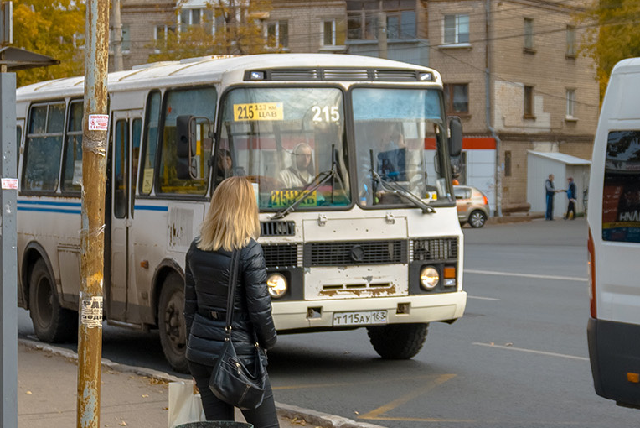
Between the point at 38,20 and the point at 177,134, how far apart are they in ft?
103

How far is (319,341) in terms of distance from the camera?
17535 millimetres

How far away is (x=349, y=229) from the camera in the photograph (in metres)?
13.8

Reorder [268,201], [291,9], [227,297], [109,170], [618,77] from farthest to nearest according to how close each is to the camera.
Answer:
1. [291,9]
2. [109,170]
3. [268,201]
4. [618,77]
5. [227,297]

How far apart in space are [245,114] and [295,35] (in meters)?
50.8

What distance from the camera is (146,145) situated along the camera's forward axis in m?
15.4

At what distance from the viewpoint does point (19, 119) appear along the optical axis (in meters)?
19.3

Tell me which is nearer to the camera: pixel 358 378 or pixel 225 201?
pixel 225 201

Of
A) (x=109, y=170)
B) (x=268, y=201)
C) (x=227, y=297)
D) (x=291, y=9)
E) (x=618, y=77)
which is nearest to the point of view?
(x=227, y=297)

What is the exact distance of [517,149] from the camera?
61577 millimetres

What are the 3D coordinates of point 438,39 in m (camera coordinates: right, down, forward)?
(4.87, -7.15, 61.16)

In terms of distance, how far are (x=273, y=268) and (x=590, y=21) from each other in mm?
42638

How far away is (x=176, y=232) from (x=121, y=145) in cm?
184

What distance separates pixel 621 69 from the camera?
9571 millimetres

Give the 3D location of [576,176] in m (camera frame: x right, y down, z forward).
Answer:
(10.43, -1.51, 60.44)

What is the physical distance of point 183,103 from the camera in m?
14.7

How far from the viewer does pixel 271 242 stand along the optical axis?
13442 mm

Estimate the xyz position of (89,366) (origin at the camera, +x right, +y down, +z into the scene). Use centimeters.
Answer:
(-73, 48, 481)

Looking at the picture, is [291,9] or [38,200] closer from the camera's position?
[38,200]

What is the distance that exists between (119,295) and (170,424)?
30.6ft

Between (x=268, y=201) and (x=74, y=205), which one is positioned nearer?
(x=268, y=201)

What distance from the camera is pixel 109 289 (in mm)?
16263

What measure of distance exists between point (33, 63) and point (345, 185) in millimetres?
6114
